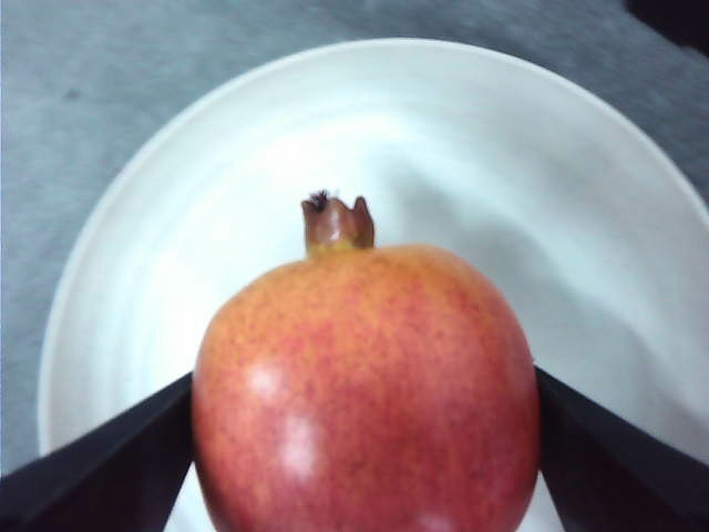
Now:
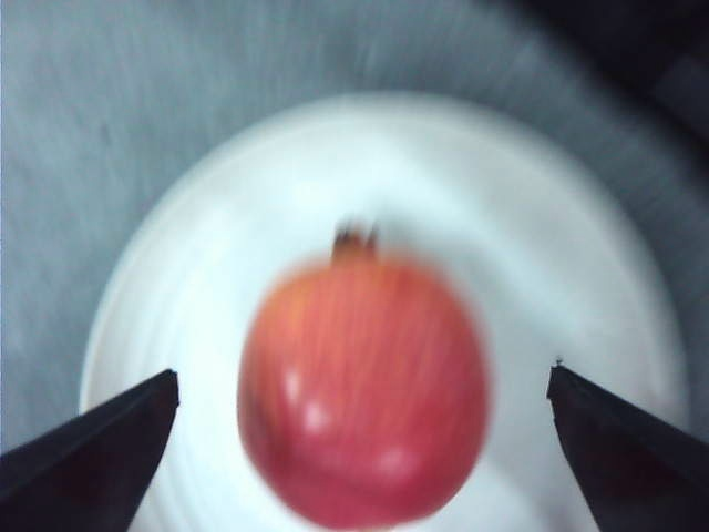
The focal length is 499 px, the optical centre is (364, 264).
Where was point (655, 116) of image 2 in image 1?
out of view
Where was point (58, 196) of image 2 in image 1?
[23, 172]
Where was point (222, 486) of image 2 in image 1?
hidden
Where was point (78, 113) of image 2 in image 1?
[42, 77]
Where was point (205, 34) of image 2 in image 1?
out of view
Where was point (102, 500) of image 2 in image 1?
on the gripper
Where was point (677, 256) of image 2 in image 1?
out of view
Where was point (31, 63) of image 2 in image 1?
out of view
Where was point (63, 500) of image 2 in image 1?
on the gripper
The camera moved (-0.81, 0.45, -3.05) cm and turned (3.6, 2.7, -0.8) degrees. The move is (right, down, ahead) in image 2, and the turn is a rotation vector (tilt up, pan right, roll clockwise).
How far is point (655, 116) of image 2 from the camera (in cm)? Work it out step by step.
In image 1: out of view, so can't triangulate
Depth by eye ≈ 17.8 cm
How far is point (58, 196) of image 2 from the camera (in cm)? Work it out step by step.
In image 1: (23, 172)
Lens distortion: small
With the camera's turn undone = (23, 172) rotated by (-3.6, -2.7, 0.8) degrees = (-8, 197)
Disparity in x = -8 - 58 = -66 px
Pixels from centre = -8 - 364 = -372 px
Depth = (focal length * move right - pixels from centre * move ahead) / disparity = (499 * (-0.81) - (-372) * (-3.05)) / (-66) = (-404.19 - 1134.6) / (-66) = -1538.79 / (-66) = 23.3 cm
